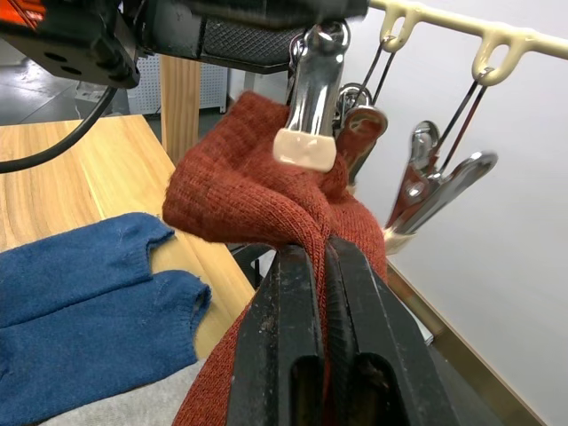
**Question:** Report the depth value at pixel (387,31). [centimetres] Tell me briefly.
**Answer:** The z-distance from the camera to pixel (387,31) is 14.8 centimetres.

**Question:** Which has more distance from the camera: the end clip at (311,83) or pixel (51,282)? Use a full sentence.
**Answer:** Of pixel (51,282) and the end clip at (311,83), the one with the larger depth is pixel (51,282).

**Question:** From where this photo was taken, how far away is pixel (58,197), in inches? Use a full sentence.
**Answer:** From where the picture was taken, pixel (58,197) is about 14.5 inches away.

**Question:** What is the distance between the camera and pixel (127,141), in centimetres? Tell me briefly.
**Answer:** Along the camera's viewing axis, pixel (127,141) is 47.0 centimetres out.

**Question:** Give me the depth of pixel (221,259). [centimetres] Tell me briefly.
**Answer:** Measured from the camera, pixel (221,259) is 35.2 centimetres away.

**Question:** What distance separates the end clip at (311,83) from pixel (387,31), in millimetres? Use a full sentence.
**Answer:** The real-world distance between the end clip at (311,83) and pixel (387,31) is approximately 61 millimetres.

